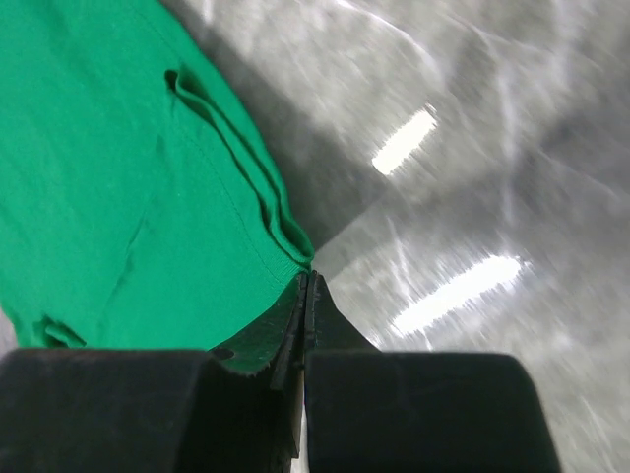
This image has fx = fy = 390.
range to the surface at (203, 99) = 19.4 cm
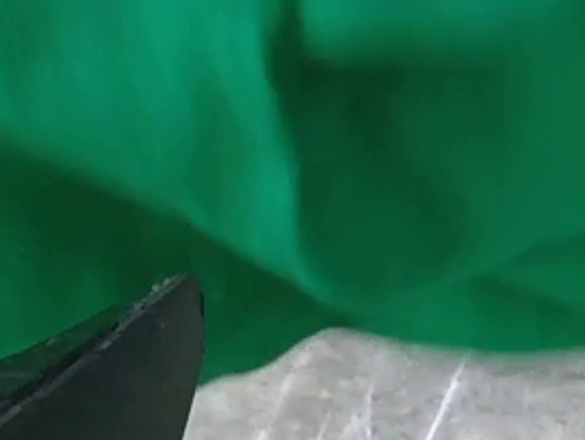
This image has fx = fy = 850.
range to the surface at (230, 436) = 45.2 cm
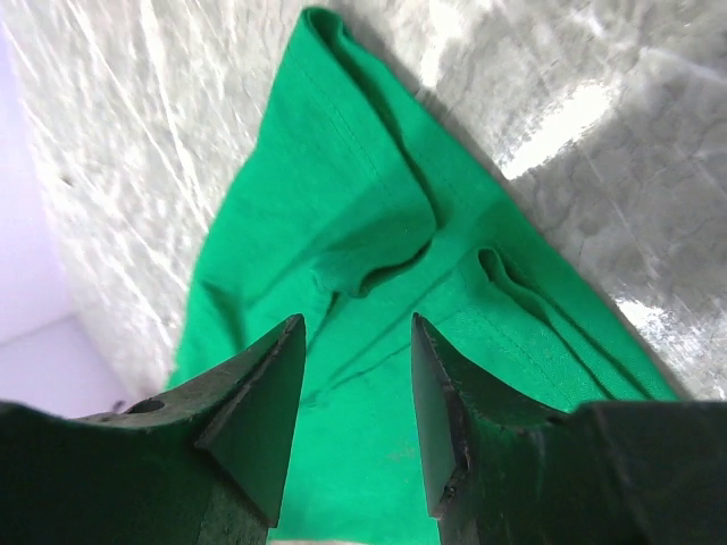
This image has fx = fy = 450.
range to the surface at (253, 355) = 10.6 cm
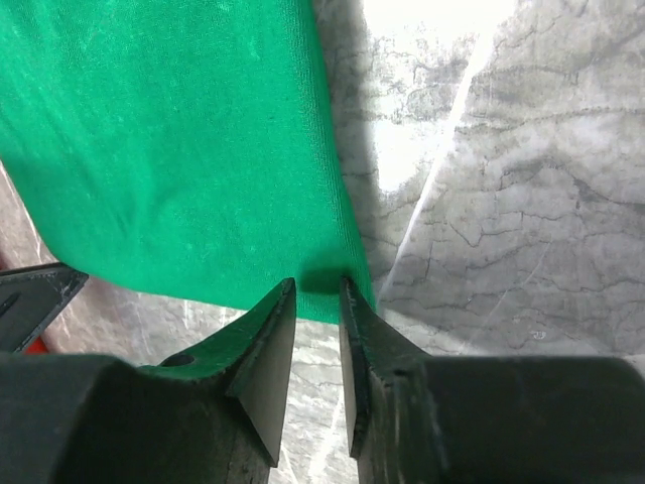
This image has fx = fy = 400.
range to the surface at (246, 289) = 18.4 cm
